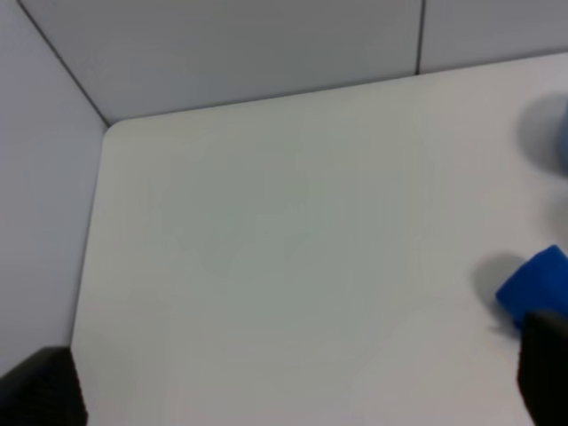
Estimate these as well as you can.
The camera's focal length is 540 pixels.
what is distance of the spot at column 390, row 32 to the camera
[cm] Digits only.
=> 61.3
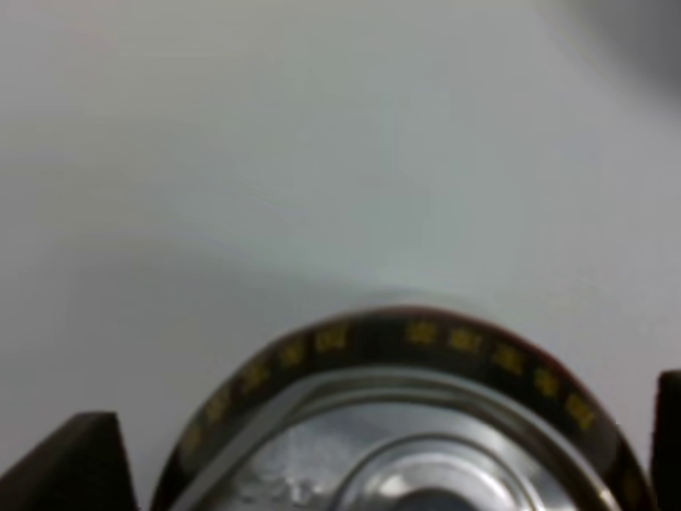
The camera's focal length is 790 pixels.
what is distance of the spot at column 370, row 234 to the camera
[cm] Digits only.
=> 19.3
